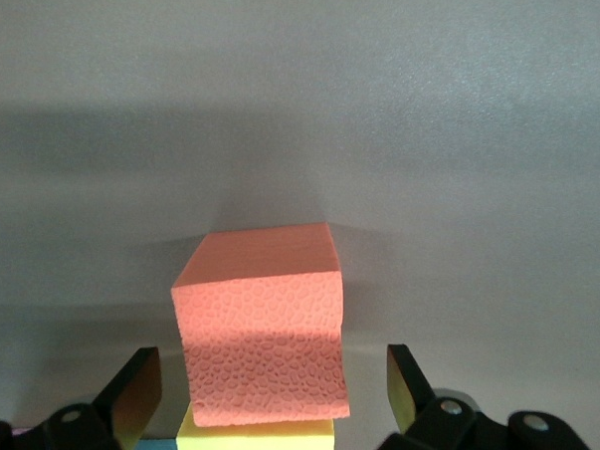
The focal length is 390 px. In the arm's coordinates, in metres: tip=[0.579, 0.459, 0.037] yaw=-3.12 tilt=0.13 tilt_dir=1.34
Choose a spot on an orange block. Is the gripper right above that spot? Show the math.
Orange block: pixel (256, 293)
Going straight down, the gripper lands at: (274, 352)
Error right in the image ≈ -0.003 m
Error up in the image ≈ 0.039 m
Image right, in the arm's axes = (cos(yaw), sin(yaw)) = (cos(-3.12), sin(-3.12)) = (-1.000, -0.022)
Image up, in the arm's axes = (-sin(yaw), cos(yaw)) = (0.022, -1.000)
Move = error right × image right + error up × image up = -0.003 × (-1.000, -0.022) + 0.039 × (0.022, -1.000) = (0.004, -0.039) m
Goal = tip + move = (0.579, 0.459) + (0.004, -0.039) = (0.583, 0.420) m
Distance to move = √(0.004² + (-0.039)²) = 0.039 m
Lined up (within 0.02 m)? 0.039 ≥ 0.02, so no
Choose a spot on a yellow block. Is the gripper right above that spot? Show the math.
Yellow block: pixel (288, 435)
Going straight down, the gripper lands at: (274, 352)
Error right in the image ≈ 0.007 m
Error up in the image ≈ -0.020 m
Image right, in the arm's axes = (cos(yaw), sin(yaw)) = (cos(-3.12), sin(-3.12)) = (-1.000, -0.022)
Image up, in the arm's axes = (-sin(yaw), cos(yaw)) = (0.022, -1.000)
Move = error right × image right + error up × image up = 0.007 × (-1.000, -0.022) + (-0.020) × (0.022, -1.000) = (-0.007, 0.020) m
Goal = tip + move = (0.579, 0.459) + (-0.007, 0.020) = (0.572, 0.479) m
Distance to move = √((-0.007)² + 0.020²) = 0.021 m
Lined up (within 0.02 m)? 0.021 ≥ 0.02, so no
